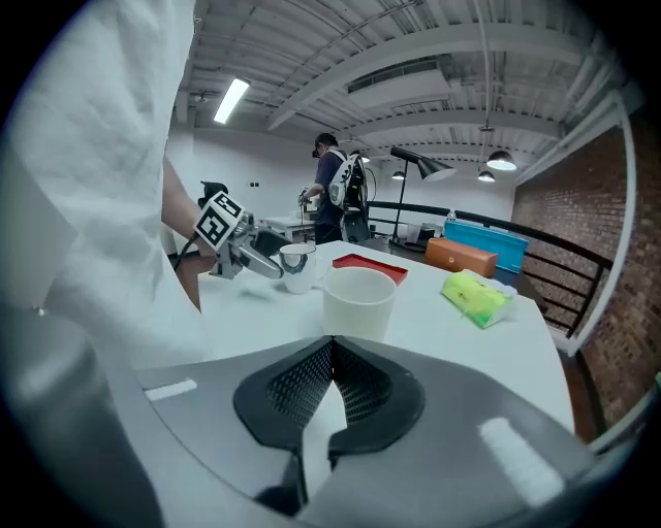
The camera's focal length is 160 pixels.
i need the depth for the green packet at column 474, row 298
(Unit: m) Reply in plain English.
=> As far as I can tell, the green packet at column 474, row 298 is 0.24 metres from the camera.
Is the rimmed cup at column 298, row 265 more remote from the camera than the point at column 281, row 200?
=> No.
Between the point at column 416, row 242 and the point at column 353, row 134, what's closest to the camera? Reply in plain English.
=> Comparing the point at column 416, row 242 and the point at column 353, row 134, the smaller distance from the camera belongs to the point at column 416, row 242.
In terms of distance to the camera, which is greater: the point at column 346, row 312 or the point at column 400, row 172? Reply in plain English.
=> Between the point at column 400, row 172 and the point at column 346, row 312, the one that lies farther from the camera is the point at column 400, row 172.
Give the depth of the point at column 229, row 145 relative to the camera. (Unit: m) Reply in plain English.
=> The camera is separated from the point at column 229, row 145 by 2.79 metres.
